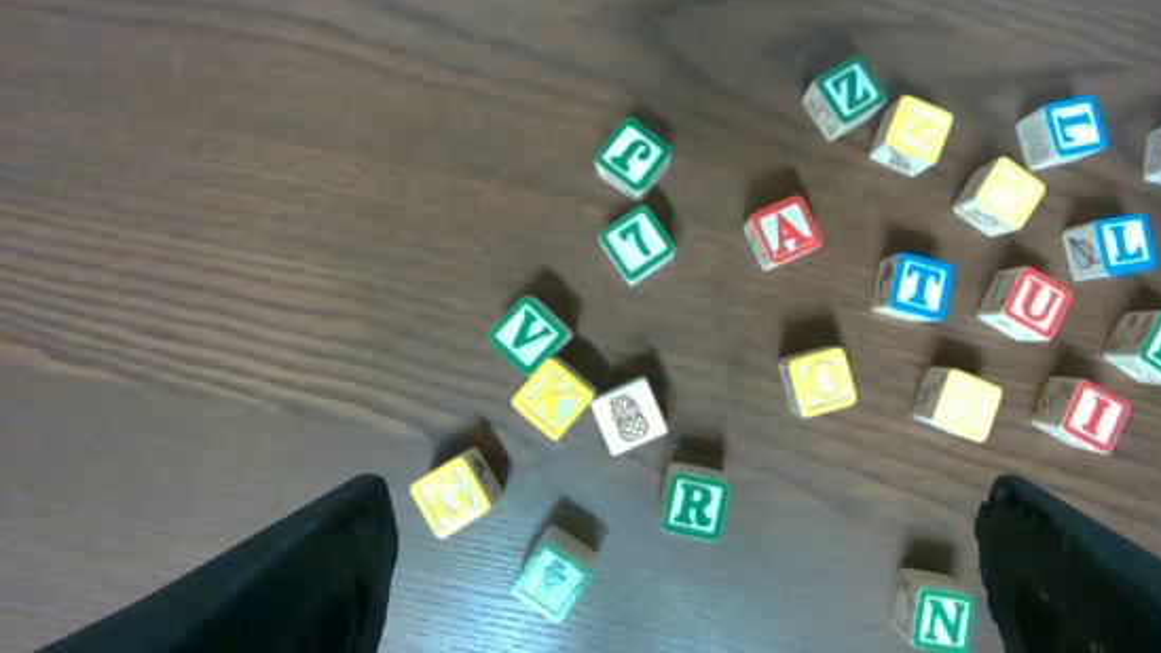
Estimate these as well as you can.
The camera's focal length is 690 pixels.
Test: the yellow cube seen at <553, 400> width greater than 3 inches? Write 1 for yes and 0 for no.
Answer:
0
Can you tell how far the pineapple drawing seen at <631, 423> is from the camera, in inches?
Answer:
13.5
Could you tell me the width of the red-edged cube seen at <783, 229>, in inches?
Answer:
1.3
